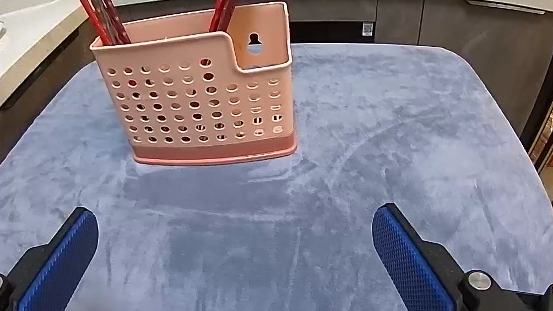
Determine whether the pink perforated utensil basket @ <199, 98> is narrower than 13 inches. Return a boolean. True
